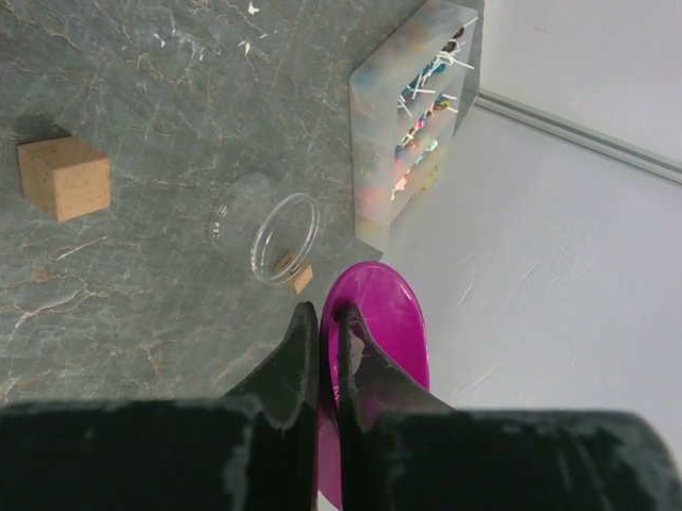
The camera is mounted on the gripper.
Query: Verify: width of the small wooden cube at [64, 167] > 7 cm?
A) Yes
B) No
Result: B)
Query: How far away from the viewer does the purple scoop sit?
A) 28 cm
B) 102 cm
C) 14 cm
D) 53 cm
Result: C)
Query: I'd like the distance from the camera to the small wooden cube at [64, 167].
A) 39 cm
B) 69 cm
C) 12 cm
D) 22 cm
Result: D)
